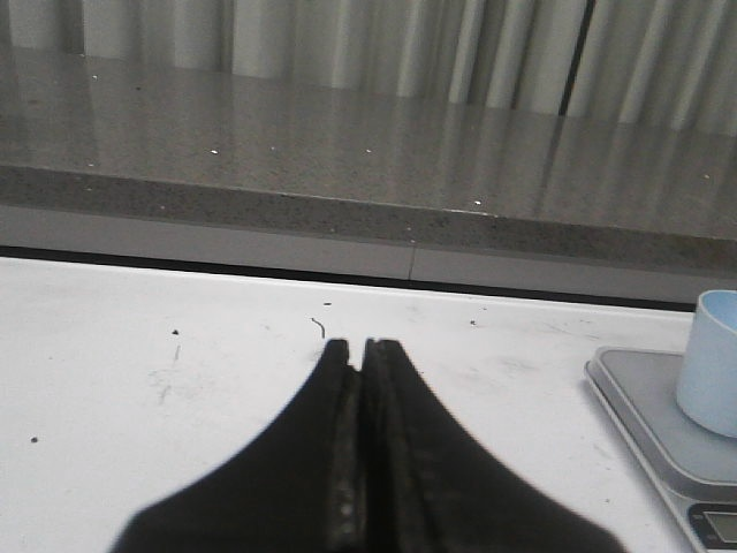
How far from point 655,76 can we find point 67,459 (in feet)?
4.12

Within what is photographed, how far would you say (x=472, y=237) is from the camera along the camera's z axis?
0.59 metres

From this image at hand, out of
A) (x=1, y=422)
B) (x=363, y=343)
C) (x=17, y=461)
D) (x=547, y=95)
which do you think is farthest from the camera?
(x=547, y=95)

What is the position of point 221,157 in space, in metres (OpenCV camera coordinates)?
(-0.166, -0.105, 0.638)

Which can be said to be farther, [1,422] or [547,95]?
[547,95]

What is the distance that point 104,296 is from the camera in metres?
0.53

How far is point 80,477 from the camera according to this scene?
0.34 m

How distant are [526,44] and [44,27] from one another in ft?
3.04

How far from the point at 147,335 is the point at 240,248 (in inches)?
5.61

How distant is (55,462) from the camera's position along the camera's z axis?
349mm

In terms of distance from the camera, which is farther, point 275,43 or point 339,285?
point 275,43

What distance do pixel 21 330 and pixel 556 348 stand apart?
47.1cm

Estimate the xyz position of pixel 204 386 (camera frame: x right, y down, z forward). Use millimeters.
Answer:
(-125, 103, 430)

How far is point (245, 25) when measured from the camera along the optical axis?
106.7 centimetres

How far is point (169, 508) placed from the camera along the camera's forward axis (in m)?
0.06

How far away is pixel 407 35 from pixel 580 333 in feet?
2.46

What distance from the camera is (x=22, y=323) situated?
0.47 metres

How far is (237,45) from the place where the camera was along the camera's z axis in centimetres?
108.3

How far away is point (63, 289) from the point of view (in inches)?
20.75

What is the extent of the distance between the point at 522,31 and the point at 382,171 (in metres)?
0.64

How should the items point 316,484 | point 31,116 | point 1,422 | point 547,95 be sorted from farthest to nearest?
point 547,95 > point 31,116 > point 1,422 > point 316,484

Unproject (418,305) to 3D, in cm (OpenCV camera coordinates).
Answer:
(5.1, 5.7, 58.3)

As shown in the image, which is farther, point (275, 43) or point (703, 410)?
point (275, 43)
